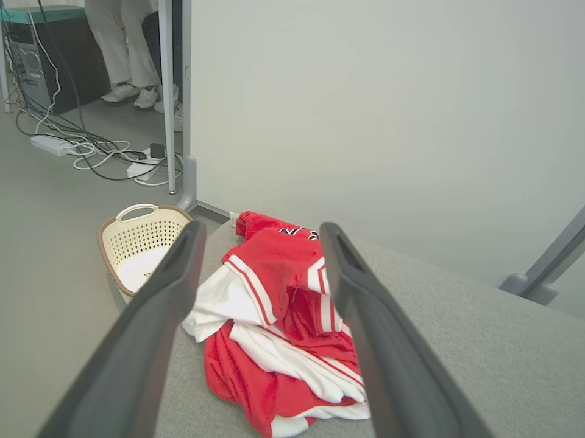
1. Is it point (219, 271) or the garment at (278, 328) that's farther from the camera?
point (219, 271)
2. Is it point (10, 101) or the power strip at (51, 145) that's farther from the camera?
point (10, 101)
3. Is it point (221, 367) or point (112, 64) that's farther from the camera?
point (112, 64)
